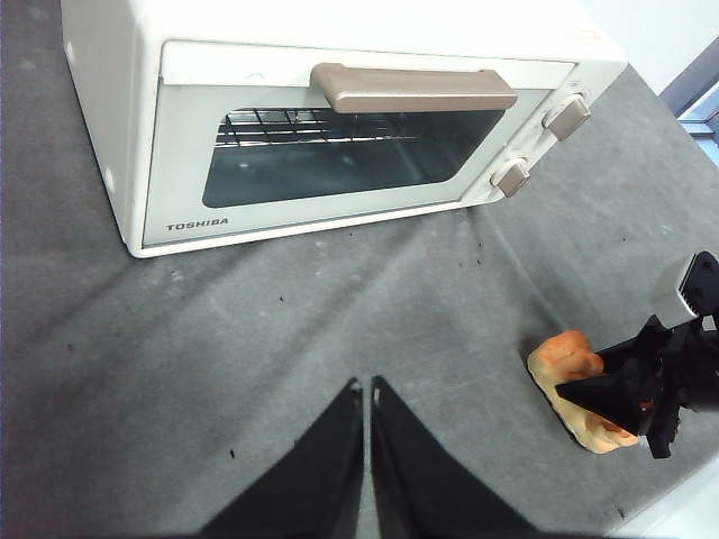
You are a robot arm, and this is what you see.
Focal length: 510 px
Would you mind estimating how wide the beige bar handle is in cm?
2.4cm
